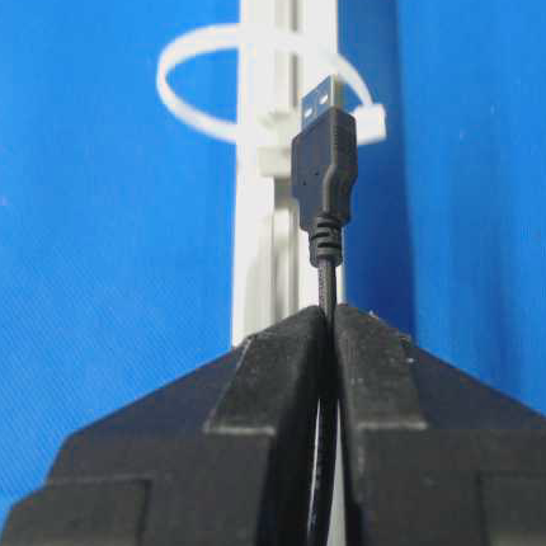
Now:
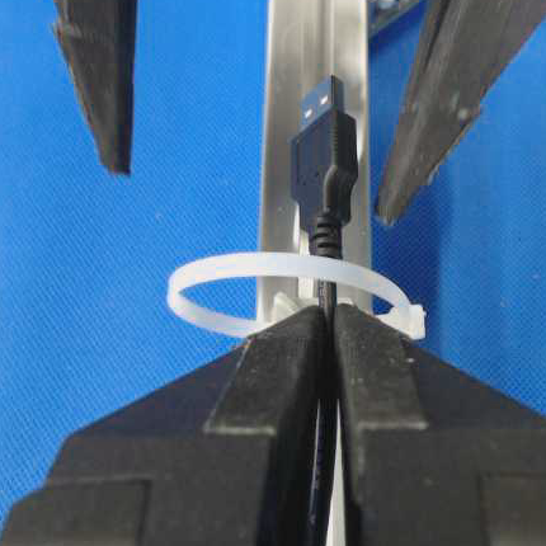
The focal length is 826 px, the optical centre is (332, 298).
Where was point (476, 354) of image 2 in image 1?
[438, 178]
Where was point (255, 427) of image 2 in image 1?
on the gripper
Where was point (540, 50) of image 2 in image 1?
out of view
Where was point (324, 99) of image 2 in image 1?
moved
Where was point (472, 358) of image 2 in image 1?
[435, 181]
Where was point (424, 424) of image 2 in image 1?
on the gripper
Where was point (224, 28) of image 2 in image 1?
out of view
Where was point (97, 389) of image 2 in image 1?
[100, 210]
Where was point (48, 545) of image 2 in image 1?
on the gripper
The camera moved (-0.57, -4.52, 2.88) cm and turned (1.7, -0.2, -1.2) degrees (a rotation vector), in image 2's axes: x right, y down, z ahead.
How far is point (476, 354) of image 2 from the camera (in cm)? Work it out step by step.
Match in image 1: (438, 178)
Lens distortion: small
Corrected for the turn = (438, 178) rotated by (-1.7, 0.2, 1.2) degrees = (443, 205)
Disparity in y = 205 - 354 = -149 px
Pixels from centre = 205 - 298 = -93 px
Depth = (focal length · move down - pixels from centre · move ahead) / disparity = (826 · (-4.52) - (-93) · 2.88) / (-149) = (-3733.52 - (-267.84)) / (-149) = -3465.68 / (-149) = 23.3 cm
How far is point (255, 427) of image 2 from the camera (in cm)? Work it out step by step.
Match in image 1: it moves with the camera, so can't triangulate
Depth by eye ≈ 9.9 cm
